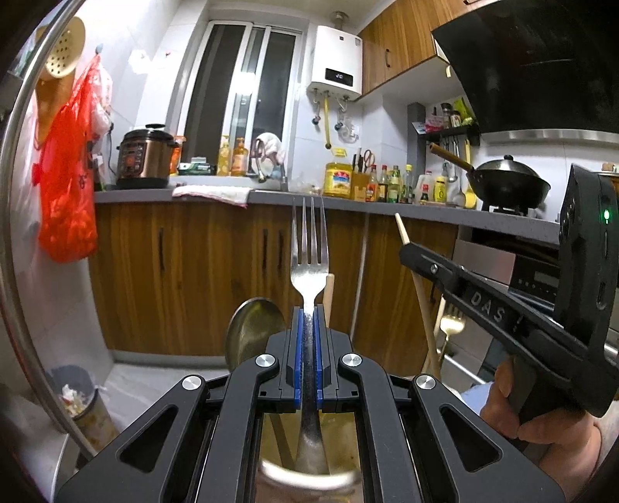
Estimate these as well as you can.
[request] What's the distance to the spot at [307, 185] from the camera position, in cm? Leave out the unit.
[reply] 132.2
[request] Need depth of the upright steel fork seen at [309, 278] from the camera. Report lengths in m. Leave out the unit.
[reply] 0.147
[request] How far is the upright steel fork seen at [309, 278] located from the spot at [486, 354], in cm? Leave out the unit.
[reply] 59.5
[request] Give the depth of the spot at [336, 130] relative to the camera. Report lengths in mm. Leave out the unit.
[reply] 1433
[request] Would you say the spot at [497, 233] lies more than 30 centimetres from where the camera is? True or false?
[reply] True
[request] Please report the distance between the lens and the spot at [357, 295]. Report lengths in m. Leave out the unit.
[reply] 1.089
